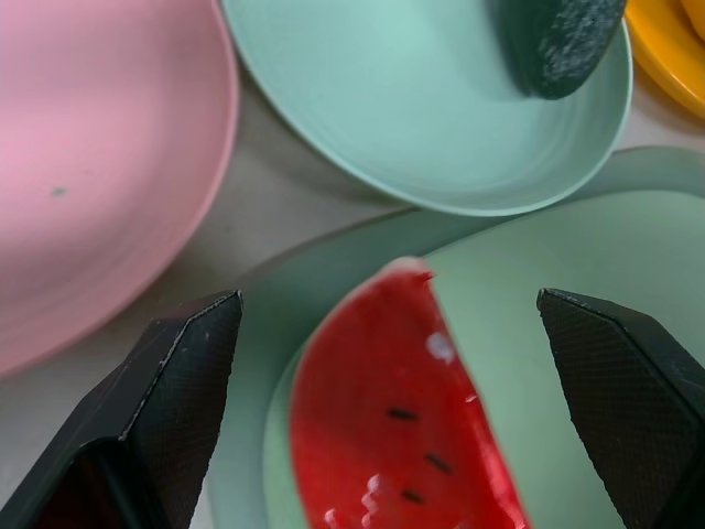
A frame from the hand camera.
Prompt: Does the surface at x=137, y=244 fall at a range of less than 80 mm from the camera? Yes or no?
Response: No.

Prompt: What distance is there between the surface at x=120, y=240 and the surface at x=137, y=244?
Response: 6 mm.

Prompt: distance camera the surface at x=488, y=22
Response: 217 mm.

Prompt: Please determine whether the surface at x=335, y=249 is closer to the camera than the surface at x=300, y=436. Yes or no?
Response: No.

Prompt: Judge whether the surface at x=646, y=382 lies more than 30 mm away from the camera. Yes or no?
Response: Yes.

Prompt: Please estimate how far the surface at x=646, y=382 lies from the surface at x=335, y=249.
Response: 119 mm.

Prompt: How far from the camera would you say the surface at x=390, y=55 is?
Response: 197 mm.

